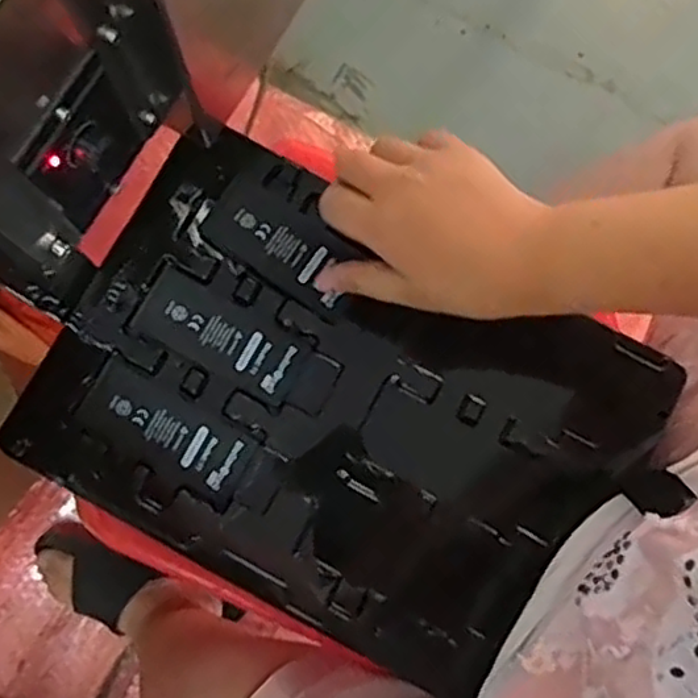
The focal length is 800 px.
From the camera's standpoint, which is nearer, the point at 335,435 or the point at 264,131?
the point at 335,435

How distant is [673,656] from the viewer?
229mm

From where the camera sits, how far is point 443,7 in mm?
1096

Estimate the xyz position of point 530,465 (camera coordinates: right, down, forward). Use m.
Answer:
(0.104, 0.067, 0.468)

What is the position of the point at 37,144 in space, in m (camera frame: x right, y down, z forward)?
(-0.128, -0.084, 0.325)

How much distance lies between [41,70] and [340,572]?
1.135ft

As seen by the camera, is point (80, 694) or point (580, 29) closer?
point (80, 694)

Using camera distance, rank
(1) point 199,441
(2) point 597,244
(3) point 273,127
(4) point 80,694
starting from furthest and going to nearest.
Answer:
(3) point 273,127 → (4) point 80,694 → (1) point 199,441 → (2) point 597,244

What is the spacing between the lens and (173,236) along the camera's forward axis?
1.546 ft

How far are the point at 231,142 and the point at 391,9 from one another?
2.393 ft

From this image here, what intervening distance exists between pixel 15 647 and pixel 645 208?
876mm

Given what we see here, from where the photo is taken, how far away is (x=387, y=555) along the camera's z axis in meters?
0.453

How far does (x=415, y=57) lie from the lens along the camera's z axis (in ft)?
3.624

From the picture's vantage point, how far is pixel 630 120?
3.577ft

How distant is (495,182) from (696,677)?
0.237 meters

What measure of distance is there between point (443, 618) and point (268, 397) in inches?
6.16

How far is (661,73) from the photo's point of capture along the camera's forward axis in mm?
1093

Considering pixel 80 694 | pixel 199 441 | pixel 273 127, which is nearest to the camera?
pixel 199 441

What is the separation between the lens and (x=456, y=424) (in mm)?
469

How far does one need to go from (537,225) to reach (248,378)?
18.6 cm

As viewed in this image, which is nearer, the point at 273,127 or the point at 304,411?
the point at 304,411

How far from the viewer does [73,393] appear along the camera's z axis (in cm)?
45.1

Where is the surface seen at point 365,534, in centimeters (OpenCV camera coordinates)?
(0.9, 10.4, 45.5)
